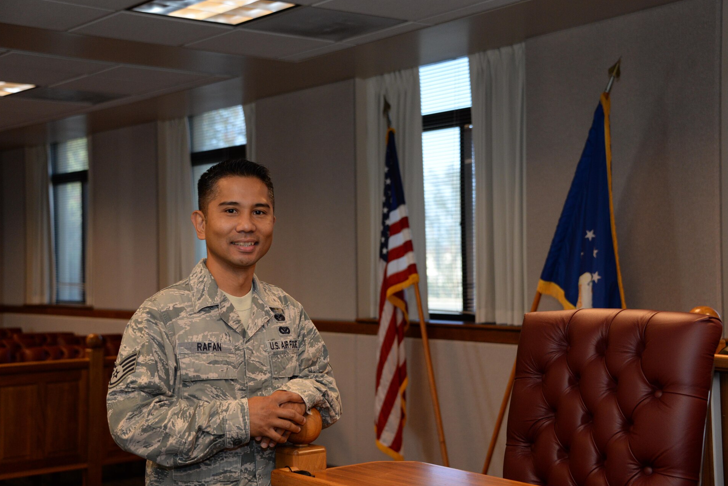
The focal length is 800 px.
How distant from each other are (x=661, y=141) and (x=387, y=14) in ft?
5.55

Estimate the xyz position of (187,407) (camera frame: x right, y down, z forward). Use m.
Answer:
(-0.42, 0.39, 1.89)

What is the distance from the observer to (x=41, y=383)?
5.51 meters

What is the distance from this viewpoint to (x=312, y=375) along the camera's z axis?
2.14m

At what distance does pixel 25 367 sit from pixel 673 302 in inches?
164

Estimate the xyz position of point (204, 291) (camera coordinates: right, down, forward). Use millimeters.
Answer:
(-411, 125, 2069)

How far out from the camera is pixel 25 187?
10129 millimetres

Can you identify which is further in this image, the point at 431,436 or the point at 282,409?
the point at 431,436

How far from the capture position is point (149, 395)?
1.91 meters

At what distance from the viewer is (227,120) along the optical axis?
7.71m

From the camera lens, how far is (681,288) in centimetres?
439

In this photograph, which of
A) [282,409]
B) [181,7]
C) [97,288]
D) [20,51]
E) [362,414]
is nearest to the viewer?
[282,409]

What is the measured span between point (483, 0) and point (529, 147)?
1246mm

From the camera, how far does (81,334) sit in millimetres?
9126

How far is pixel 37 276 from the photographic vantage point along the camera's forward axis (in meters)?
9.85

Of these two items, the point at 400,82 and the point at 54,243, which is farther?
the point at 54,243

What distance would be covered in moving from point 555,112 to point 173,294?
357cm

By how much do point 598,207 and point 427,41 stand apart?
5.34 feet

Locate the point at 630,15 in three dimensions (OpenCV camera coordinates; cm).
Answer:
(155, -132, 464)

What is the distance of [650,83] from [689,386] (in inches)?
115

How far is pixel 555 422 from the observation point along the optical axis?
233 centimetres

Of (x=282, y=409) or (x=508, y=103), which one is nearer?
(x=282, y=409)

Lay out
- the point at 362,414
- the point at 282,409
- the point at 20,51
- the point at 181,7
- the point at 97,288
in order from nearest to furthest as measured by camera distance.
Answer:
1. the point at 282,409
2. the point at 181,7
3. the point at 20,51
4. the point at 362,414
5. the point at 97,288
